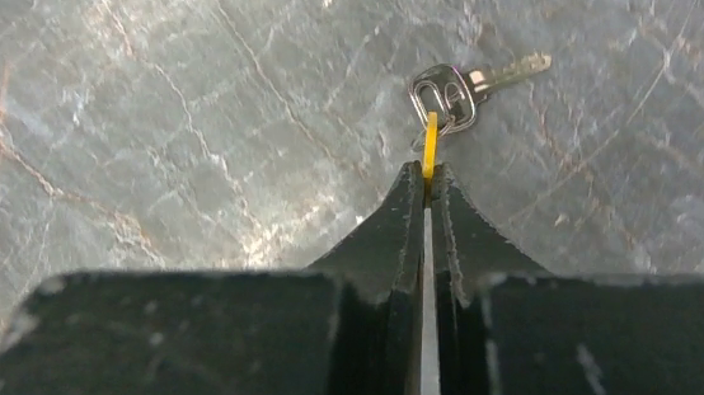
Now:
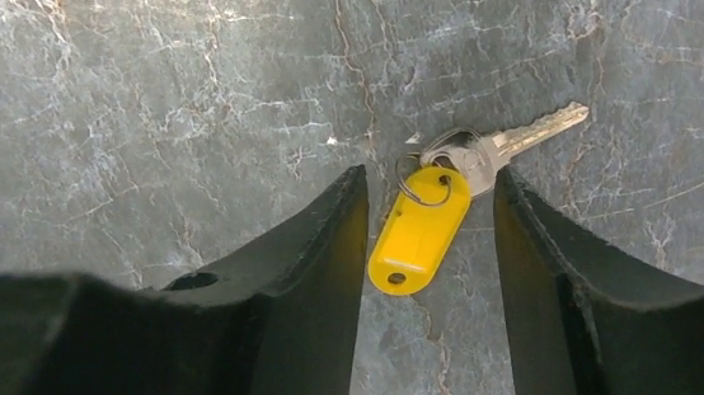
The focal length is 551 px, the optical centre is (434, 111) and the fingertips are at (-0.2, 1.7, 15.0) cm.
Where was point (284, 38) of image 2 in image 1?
[284, 169]
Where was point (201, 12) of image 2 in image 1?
[224, 185]
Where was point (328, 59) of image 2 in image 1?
[320, 164]
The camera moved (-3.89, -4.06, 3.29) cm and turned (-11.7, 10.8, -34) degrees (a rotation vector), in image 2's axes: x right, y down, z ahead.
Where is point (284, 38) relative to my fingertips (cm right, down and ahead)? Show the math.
In image 1: (284, 169)
Lens distortion: small
With the camera's turn undone = (284, 169) rotated by (11.7, -10.8, 34) degrees = (194, -72)
Disparity in y = -72 - 38 = -110 px
Pixels from centre = -72 - 111 = -183 px
Depth = (focal length * move down - pixels from centre * move ahead) / disparity = (551 * (-4.06) - (-183) * 3.29) / (-110) = (-2237.06 - (-602.07)) / (-110) = -1634.99 / (-110) = 14.9 cm
Right of the camera = (x - centre x) * depth / focal length = (284 - 434) * 14.9 / 551 = -4.1 cm
Down from the camera = (y - centre y) * depth / focal length = (38 - 111) * 14.9 / 551 = -2.0 cm
Offset = (right, down, depth) - fingertips = (-4.1, -2.0, 14.9) - (-0.2, 1.7, 15.0) = (-3.9, -3.7, -0.1) cm
Would closing now pinch that exact spot? no
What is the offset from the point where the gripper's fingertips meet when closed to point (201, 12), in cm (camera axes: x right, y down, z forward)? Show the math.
In image 1: (224, 185)
Lens distortion: small
With the camera's turn undone = (224, 185) rotated by (11.7, -10.8, 34) degrees = (123, -98)
Disparity in y = -98 - 12 = -110 px
Pixels from centre = -98 - 111 = -209 px
Depth = (focal length * move down - pixels from centre * move ahead) / disparity = (551 * (-4.06) - (-209) * 3.29) / (-110) = (-2237.06 - (-687.61)) / (-110) = -1549.45 / (-110) = 14.1 cm
Right of the camera = (x - centre x) * depth / focal length = (201 - 434) * 14.1 / 551 = -6.0 cm
Down from the camera = (y - centre y) * depth / focal length = (12 - 111) * 14.1 / 551 = -2.5 cm
Offset = (right, down, depth) - fingertips = (-6.0, -2.5, 14.1) - (-0.2, 1.7, 15.0) = (-5.8, -4.2, -0.9) cm
Would closing now pinch that exact spot? no
